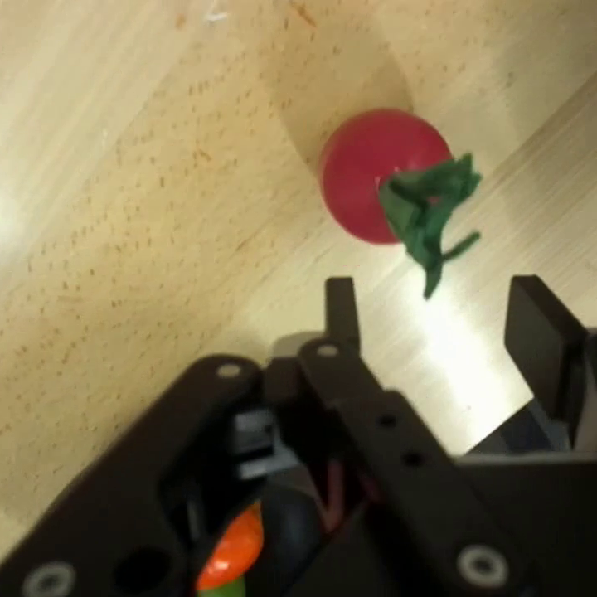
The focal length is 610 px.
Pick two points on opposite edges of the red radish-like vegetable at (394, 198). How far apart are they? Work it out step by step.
Real size ≈ 4.5 cm
Opposite edges: (361, 239), (443, 140)
Size in pixels = sqrt((443 - 361)^2 + (239 - 140)^2) = 129 px
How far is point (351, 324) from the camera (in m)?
0.138
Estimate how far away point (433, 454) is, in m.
0.085
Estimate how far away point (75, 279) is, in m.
0.265
